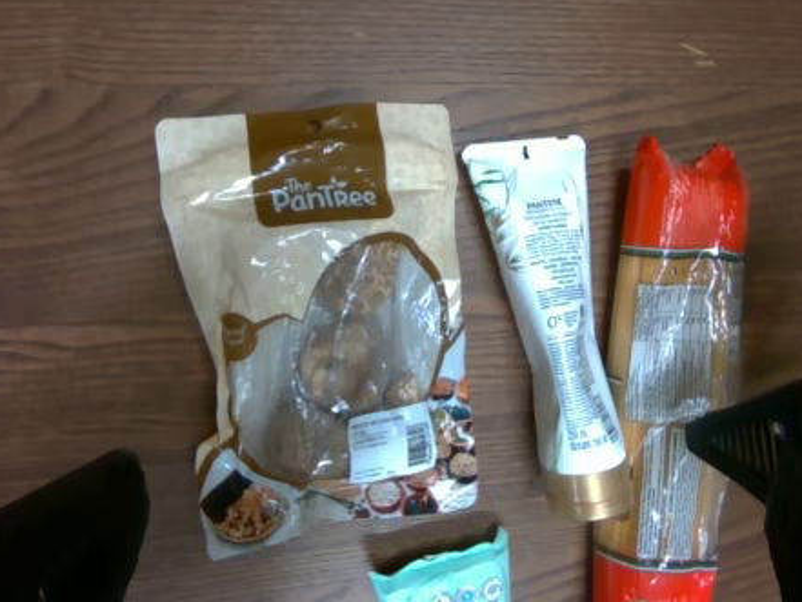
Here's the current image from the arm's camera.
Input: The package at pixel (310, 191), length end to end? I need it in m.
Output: 0.216 m.
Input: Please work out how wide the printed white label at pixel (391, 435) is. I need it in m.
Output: 0.045 m.
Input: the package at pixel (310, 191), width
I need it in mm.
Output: 132 mm.
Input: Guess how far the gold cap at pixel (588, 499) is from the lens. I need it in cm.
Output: 31.1 cm.
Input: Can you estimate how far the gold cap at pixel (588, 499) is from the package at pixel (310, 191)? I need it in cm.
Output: 21.6 cm.
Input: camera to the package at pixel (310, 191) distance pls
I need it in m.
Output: 0.300 m.
